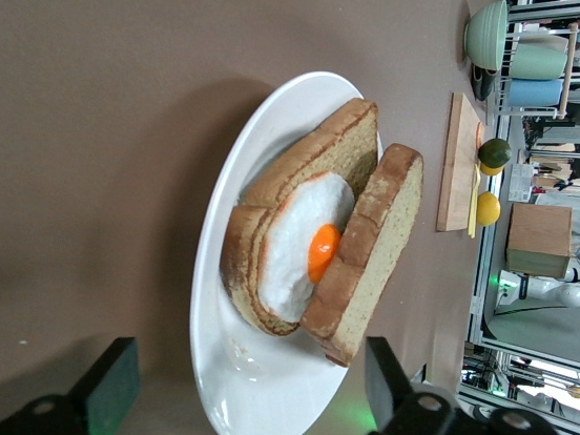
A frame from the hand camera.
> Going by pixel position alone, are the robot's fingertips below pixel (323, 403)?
No.
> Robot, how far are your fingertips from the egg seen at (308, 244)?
About 0.075 meters.
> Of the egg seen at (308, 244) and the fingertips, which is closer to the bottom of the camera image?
The fingertips.
